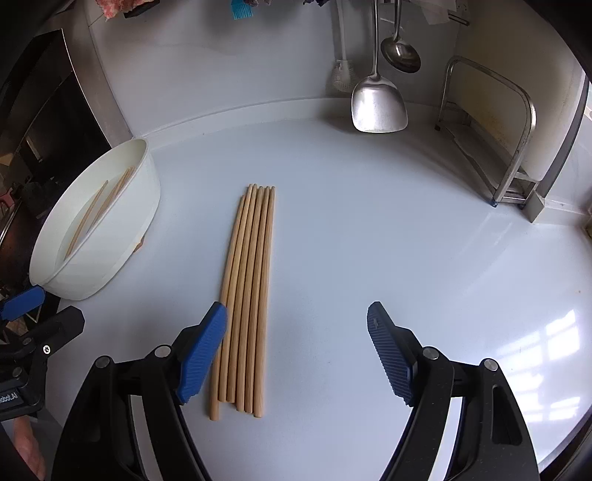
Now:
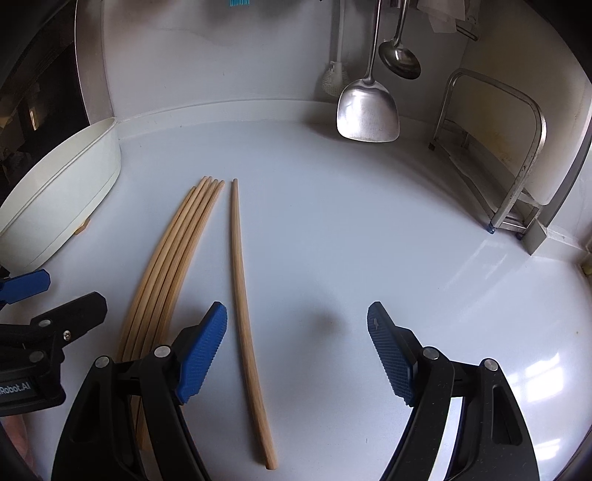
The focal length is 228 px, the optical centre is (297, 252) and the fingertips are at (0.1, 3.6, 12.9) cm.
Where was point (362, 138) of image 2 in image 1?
[375, 130]
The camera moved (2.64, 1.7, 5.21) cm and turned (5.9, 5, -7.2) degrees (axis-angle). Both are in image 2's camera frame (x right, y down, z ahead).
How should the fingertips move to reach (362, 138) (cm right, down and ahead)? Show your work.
Same point in image 1: (375, 130)
Lens distortion: too large to triangulate
Depth by eye ≈ 28.3 cm
Right of the camera ≈ 9.1 cm
Down from the camera ≈ -16.0 cm
From the fingertips = (right, down, depth) − fingertips = (9.1, -16.0, 28.3) − (0.1, 3.6, 12.9) = (9.0, -19.6, 15.4) cm
Is that point where the fingertips would close? no
